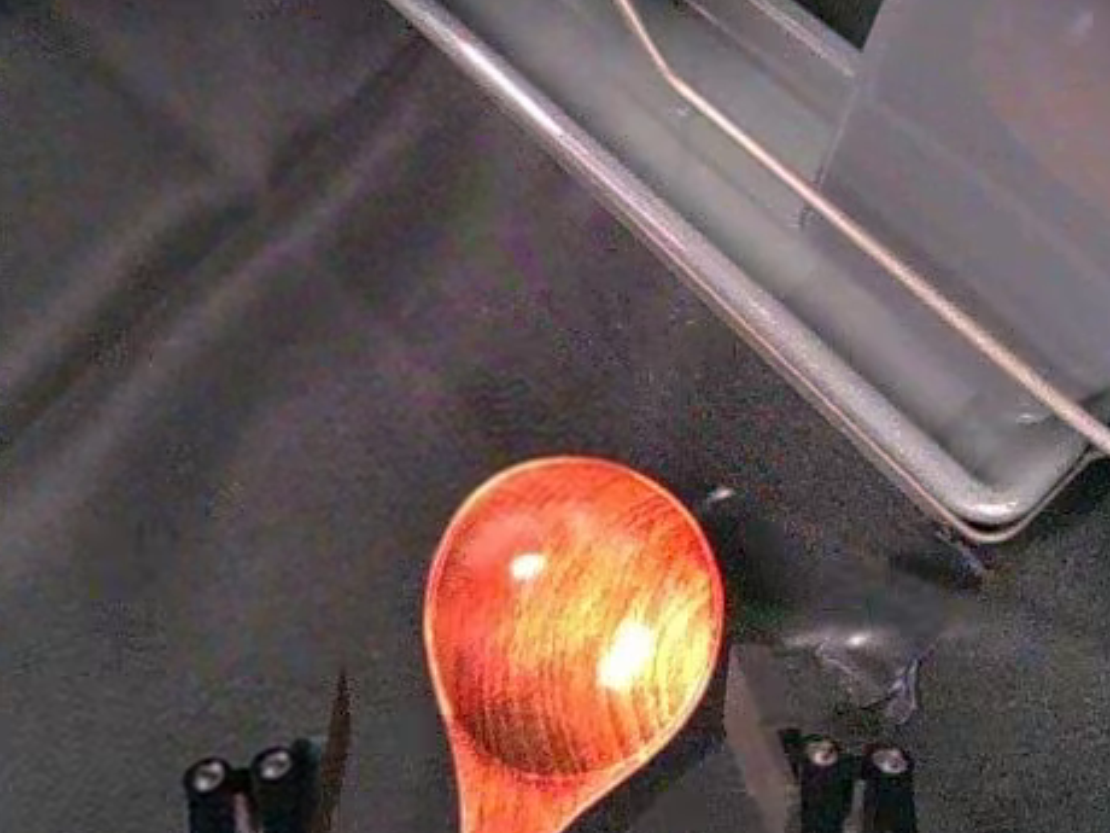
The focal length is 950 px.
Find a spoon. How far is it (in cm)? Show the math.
Pixel: (575, 583)
Opposite edges: (553, 460), (598, 798)
Apparent size = √((598 − 553)² + (798 − 460)²) = 341 px
Physical size ≈ 7.0 cm
Distance from the camera = focal length × physical size ÷ apparent size = 950 × 7.0 ÷ 341 = 19.5 cm
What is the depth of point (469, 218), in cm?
25.1
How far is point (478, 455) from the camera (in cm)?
23.3
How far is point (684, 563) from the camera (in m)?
0.194
